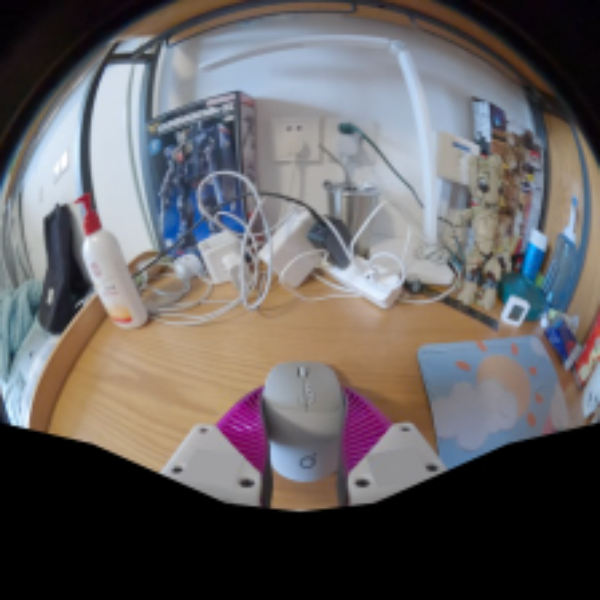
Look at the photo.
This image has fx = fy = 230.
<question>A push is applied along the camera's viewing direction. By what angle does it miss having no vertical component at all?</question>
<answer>38 deg</answer>
